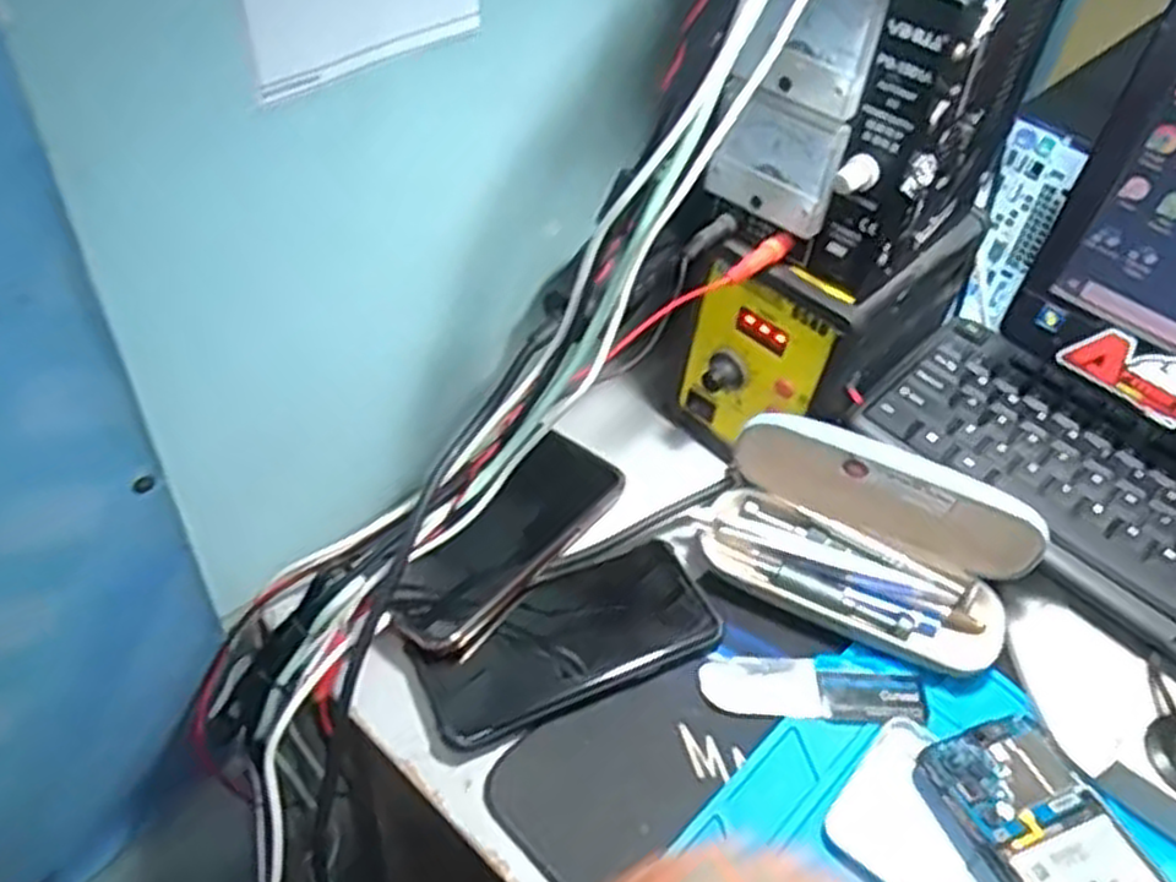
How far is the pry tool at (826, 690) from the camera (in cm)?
46.2
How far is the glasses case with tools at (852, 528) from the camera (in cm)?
48.2
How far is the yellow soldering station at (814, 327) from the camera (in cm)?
54.7
